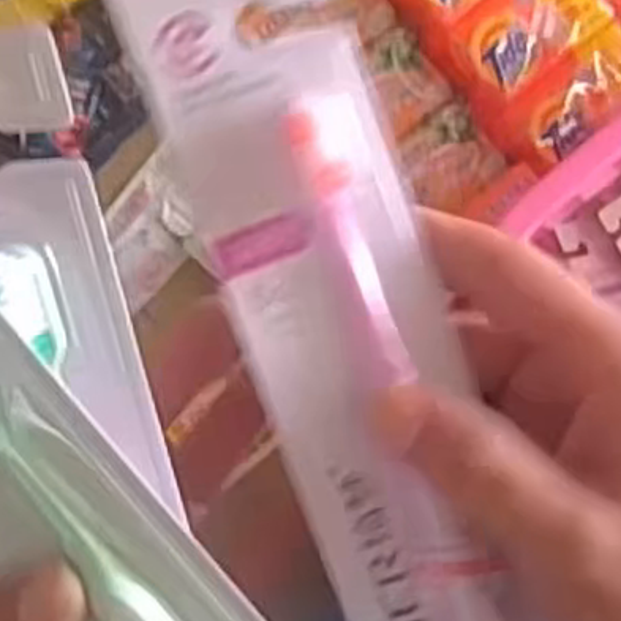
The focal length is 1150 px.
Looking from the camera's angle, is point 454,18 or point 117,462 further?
point 454,18

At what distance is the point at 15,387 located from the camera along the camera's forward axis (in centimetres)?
22.8

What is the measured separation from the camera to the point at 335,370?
0.957 feet

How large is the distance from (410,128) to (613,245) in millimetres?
211

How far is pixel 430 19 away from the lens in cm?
79.5

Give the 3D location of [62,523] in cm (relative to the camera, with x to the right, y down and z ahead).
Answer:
(-5.0, 4.3, 23.5)

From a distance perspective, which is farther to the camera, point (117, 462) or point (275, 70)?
point (275, 70)

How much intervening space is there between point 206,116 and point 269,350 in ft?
0.196

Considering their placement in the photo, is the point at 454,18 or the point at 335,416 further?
the point at 454,18

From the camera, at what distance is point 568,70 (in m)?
0.804

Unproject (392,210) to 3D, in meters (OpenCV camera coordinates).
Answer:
(0.021, -0.025, 0.291)

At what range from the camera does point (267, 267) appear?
0.286 metres

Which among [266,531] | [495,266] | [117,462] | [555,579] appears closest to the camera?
[117,462]

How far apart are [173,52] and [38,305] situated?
7.6 cm

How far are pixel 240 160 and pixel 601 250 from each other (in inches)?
26.95

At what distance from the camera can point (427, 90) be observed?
0.829 meters

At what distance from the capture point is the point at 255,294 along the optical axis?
285mm

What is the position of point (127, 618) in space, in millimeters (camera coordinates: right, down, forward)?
(-37, 63, 235)

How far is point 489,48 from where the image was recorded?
0.795 metres

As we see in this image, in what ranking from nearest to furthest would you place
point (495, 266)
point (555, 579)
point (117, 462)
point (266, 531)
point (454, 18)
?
1. point (117, 462)
2. point (555, 579)
3. point (495, 266)
4. point (266, 531)
5. point (454, 18)

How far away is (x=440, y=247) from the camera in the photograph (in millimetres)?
293

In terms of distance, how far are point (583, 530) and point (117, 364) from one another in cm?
11.0
